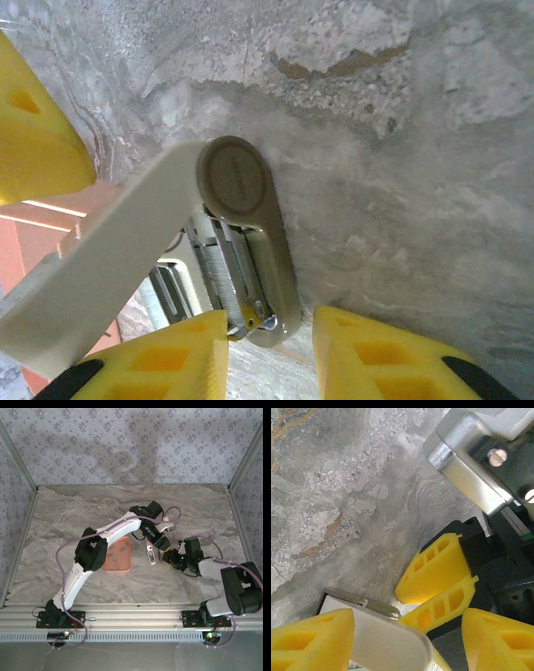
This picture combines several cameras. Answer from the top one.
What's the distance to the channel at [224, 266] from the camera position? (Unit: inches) The channel at [224, 266] sits about 3.5 inches away.
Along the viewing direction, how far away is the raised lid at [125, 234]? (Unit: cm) Maybe 7.3 centimeters.
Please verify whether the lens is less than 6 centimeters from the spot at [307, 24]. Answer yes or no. No
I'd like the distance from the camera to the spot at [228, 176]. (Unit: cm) That's 8.7 centimeters.
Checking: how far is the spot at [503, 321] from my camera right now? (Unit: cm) It's roughly 6.4 centimeters from the lens.
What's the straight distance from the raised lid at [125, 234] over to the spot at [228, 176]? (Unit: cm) Approximately 2.9 centimeters.
